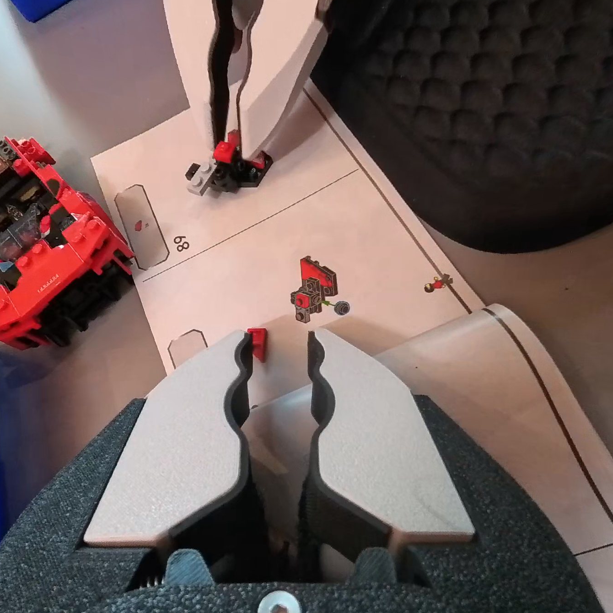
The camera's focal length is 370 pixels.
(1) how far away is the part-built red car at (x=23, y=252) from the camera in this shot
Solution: About 156 mm.
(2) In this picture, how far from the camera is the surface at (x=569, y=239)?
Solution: About 154 mm.
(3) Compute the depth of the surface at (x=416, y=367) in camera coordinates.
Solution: About 132 mm.
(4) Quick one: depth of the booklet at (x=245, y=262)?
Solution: About 172 mm.
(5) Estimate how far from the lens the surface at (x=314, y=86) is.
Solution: About 214 mm.
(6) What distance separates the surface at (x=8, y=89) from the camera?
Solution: About 260 mm.
